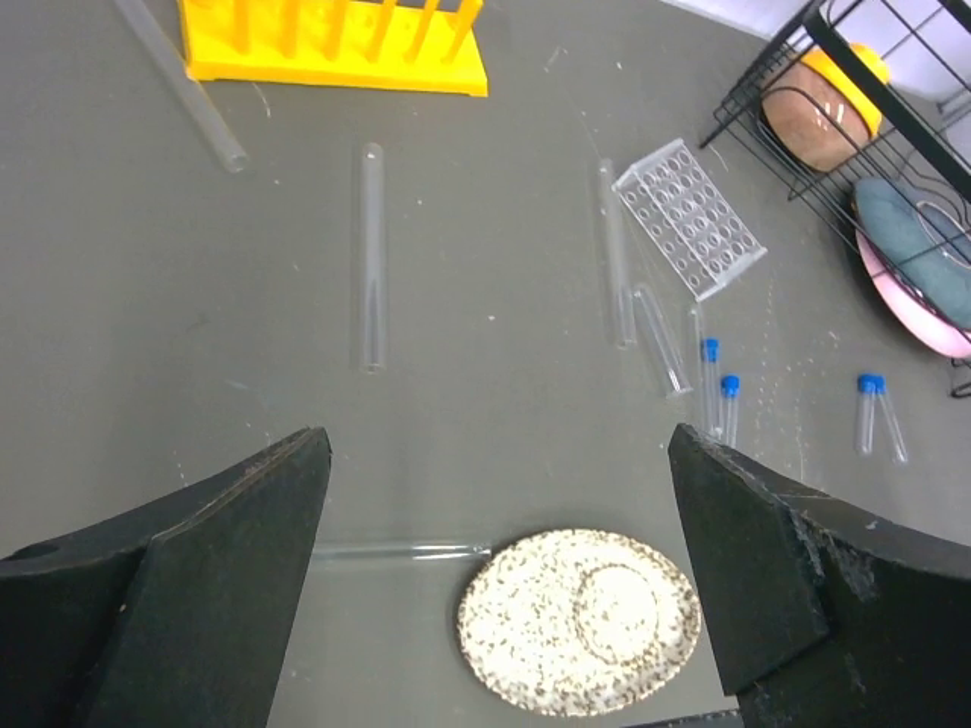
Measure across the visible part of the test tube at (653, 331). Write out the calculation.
Real size ~ 9.7 cm
Endpoints: (634, 288), (680, 393)
Size in pixels = sqrt((680 - 634)**2 + (393 - 288)**2) = 115 px
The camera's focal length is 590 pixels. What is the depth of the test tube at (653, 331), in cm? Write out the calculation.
Depth = focal length * real size / size in pixels = 590 * 9.7 / 115 = 49.8 cm
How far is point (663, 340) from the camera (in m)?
0.505
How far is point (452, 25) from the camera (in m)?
0.491
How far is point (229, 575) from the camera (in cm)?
9.7
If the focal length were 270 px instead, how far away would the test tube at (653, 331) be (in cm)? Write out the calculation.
Depth = focal length * real size / size in pixels = 270 * 9.7 / 115 = 22.8 cm
